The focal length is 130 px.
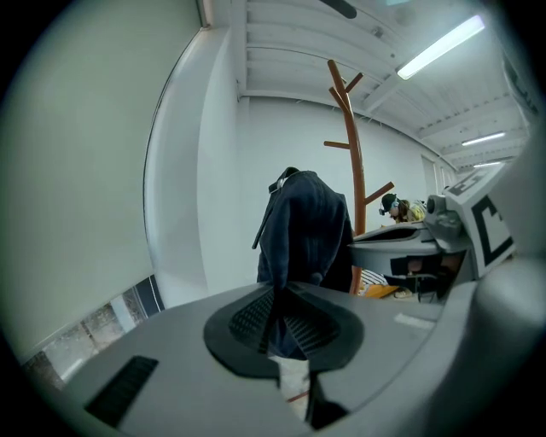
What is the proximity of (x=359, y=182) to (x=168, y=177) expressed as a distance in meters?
0.639

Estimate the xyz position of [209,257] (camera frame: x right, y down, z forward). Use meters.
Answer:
(-0.268, 0.165, 0.482)

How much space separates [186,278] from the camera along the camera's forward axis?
0.407 metres

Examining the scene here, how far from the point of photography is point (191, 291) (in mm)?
411

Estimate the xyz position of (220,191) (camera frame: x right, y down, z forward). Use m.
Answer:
(-0.321, -0.153, 0.721)

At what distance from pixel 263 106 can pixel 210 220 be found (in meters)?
1.862

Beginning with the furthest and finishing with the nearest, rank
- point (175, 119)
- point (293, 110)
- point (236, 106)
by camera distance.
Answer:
point (293, 110)
point (236, 106)
point (175, 119)

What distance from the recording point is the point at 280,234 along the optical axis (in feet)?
0.323

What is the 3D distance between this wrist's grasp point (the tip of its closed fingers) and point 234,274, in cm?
92.8

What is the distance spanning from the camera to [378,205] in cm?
174.4

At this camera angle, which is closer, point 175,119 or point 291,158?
point 175,119

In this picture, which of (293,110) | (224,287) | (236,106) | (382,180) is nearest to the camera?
(224,287)

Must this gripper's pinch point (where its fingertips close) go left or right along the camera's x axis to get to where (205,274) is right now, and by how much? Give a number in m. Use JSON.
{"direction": "left", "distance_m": 0.265}

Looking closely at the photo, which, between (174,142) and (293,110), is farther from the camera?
(293,110)

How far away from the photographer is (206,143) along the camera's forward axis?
473 millimetres

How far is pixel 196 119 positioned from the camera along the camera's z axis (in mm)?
392

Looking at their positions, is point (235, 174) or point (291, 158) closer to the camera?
point (235, 174)

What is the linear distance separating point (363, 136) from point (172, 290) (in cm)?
284.3

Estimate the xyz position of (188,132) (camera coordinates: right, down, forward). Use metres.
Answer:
(-0.335, -0.328, 0.389)

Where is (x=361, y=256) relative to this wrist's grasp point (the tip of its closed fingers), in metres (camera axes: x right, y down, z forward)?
(0.092, -0.008, 0.019)

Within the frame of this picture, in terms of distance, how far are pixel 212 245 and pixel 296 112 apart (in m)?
2.030

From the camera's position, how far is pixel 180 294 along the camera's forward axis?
40.3cm

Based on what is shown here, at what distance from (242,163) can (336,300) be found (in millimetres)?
1635

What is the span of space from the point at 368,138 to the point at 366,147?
20.2 cm

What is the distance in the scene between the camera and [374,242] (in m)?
0.127

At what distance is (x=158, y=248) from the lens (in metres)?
0.386

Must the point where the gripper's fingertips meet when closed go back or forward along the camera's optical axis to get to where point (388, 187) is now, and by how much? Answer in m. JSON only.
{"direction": "forward", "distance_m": 0.150}
